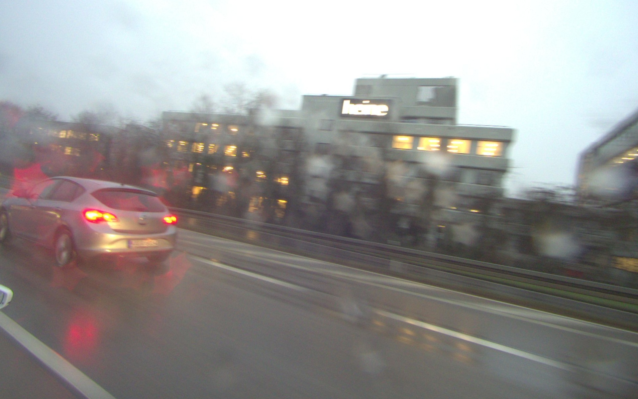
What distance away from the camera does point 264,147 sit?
113 ft

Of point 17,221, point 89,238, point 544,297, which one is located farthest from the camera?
point 544,297

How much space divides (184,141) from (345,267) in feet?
102

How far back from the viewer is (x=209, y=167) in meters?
37.2

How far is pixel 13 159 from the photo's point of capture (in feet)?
164

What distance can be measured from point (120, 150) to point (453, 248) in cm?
4081

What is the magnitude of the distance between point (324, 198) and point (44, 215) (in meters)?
29.6

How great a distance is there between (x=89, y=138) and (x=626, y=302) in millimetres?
52277

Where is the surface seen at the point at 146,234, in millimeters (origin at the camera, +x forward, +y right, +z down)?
(5057, -2682, 384)

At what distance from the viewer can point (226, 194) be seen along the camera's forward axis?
129 feet

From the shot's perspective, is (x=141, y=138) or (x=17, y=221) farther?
(x=141, y=138)

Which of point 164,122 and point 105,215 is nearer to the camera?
point 105,215

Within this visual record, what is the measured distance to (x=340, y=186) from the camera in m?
33.1

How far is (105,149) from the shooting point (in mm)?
45802

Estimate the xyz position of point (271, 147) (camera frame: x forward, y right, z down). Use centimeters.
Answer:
(3438, -513, -617)

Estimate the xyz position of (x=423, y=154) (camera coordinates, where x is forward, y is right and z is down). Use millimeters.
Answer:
(43508, 13697, -6917)

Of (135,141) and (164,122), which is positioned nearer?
(135,141)

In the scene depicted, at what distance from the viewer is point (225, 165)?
38.3 meters

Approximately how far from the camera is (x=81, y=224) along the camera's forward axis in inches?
194

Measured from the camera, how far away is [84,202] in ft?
16.4

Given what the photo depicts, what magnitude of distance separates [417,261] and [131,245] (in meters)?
7.12

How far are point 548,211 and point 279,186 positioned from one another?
75.2 ft

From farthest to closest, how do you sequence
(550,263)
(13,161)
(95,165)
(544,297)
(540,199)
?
(13,161)
(95,165)
(550,263)
(540,199)
(544,297)
